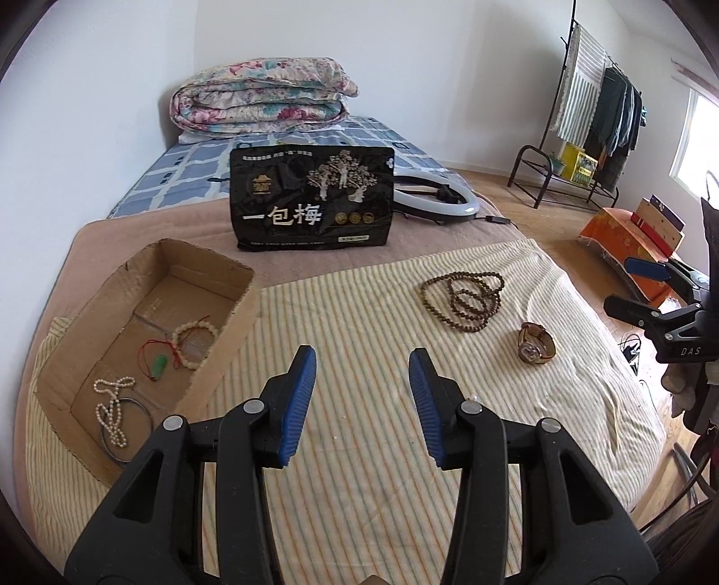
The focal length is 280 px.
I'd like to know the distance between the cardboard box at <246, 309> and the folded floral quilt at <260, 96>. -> 97.0 cm.
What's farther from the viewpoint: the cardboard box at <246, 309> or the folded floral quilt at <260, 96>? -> The folded floral quilt.
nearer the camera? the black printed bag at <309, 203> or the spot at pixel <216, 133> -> The black printed bag at <309, 203>.
